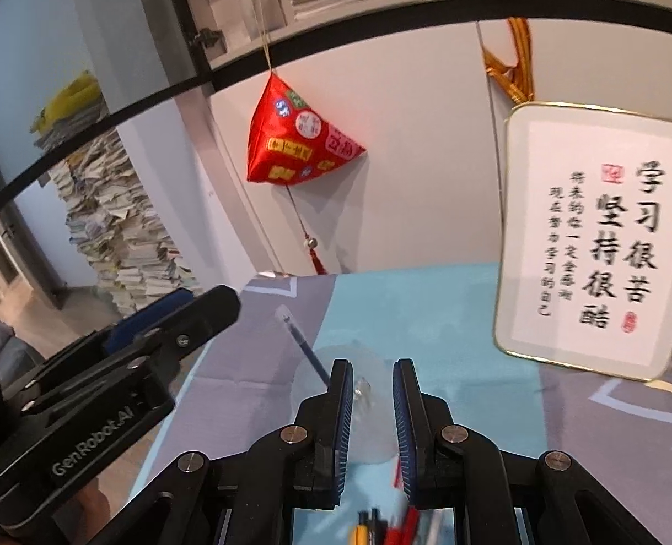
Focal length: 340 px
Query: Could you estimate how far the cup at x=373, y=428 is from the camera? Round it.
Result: Roughly 28 cm from the viewpoint.
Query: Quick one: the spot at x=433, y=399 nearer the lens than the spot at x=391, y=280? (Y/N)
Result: Y.
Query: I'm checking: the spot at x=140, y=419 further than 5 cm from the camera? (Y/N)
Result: Y.
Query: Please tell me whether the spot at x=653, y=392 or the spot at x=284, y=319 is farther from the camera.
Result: The spot at x=284, y=319 is deeper.
